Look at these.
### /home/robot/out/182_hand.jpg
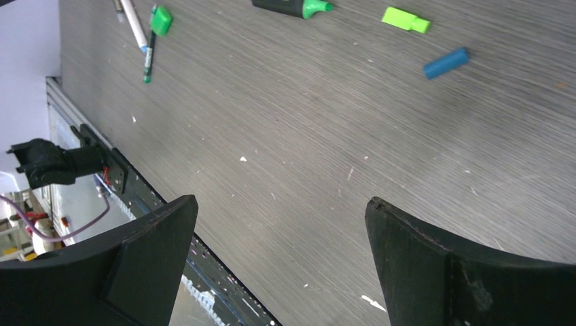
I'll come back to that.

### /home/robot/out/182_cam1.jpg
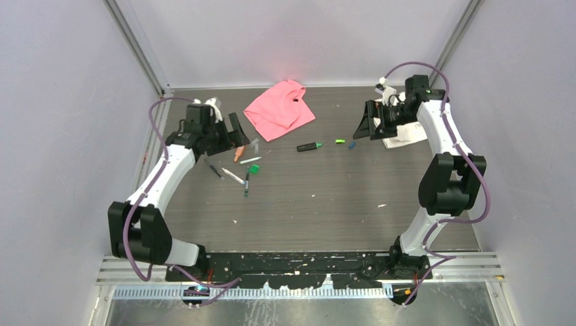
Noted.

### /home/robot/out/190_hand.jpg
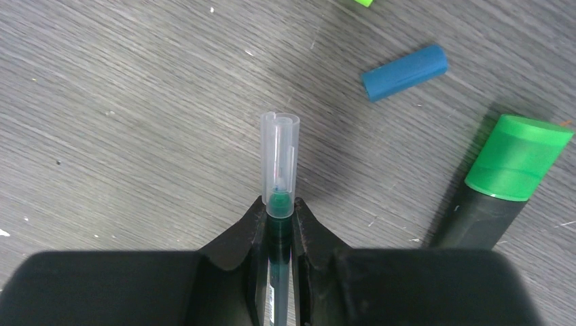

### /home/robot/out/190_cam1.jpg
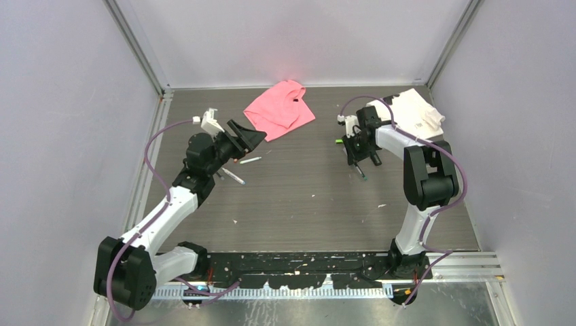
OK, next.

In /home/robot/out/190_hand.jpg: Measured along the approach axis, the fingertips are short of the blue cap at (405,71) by 1.9 cm.
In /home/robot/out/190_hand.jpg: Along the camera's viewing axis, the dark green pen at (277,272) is 11.9 cm out.
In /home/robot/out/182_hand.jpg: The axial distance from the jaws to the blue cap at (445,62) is 12.4 cm.
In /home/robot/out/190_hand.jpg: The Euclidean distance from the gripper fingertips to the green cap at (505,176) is 10.1 cm.
